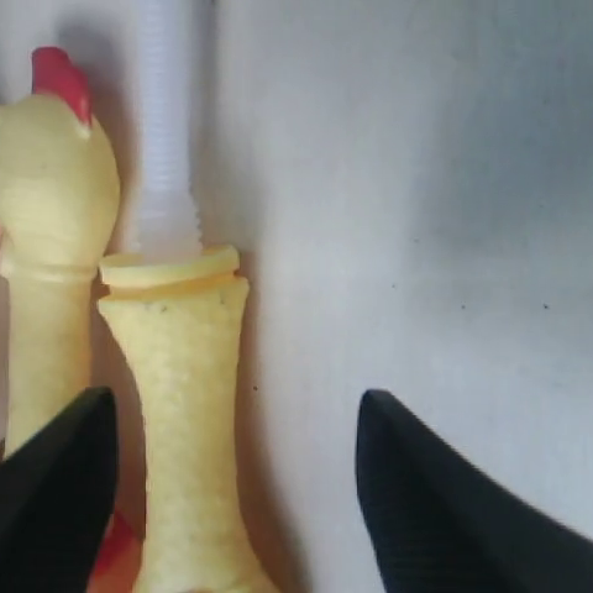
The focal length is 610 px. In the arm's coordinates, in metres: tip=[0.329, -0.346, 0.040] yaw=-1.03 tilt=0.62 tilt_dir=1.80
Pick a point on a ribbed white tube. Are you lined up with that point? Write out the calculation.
Ribbed white tube: pixel (168, 227)
Spot straight below the gripper: (348, 359)
Gap right in the picture ~ -0.044 m
Gap up in the picture ~ 0.035 m
Picture right, in the arm's axes = (cos(yaw), sin(yaw)) = (cos(-1.03), sin(-1.03)) = (0.515, -0.857)
Picture up, in the arm's axes = (-sin(yaw), cos(yaw)) = (0.857, 0.515)
Move = gap right * picture right + gap up * picture up = -0.044 * (0.515, -0.857) + 0.035 * (0.857, 0.515) = (0.007, 0.056) m
New position = tip + move = (0.329, -0.346) + (0.007, 0.056) = (0.336, -0.290) m
Distance to move = sqrt(0.007**2 + 0.056**2) = 0.056 m
Lined up (within 0.02 m)? 0.056 >= 0.02, so no
